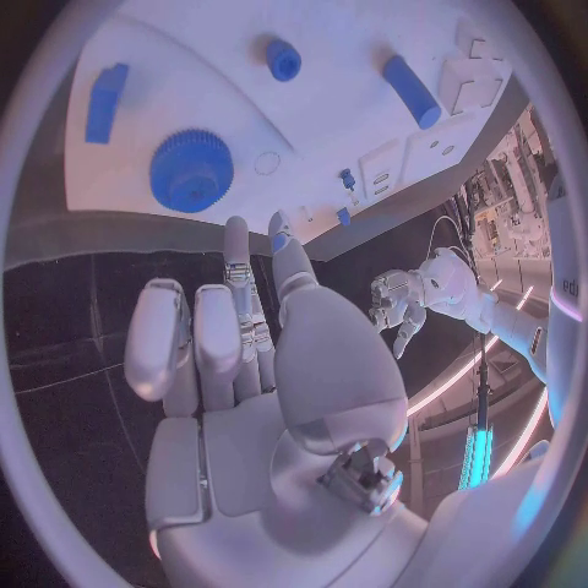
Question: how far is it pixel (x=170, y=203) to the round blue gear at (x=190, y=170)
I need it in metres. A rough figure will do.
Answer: 0.03

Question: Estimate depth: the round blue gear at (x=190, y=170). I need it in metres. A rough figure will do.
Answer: 0.08

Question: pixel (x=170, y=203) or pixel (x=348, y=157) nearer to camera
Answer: pixel (x=170, y=203)

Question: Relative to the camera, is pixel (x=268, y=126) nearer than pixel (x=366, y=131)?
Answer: Yes

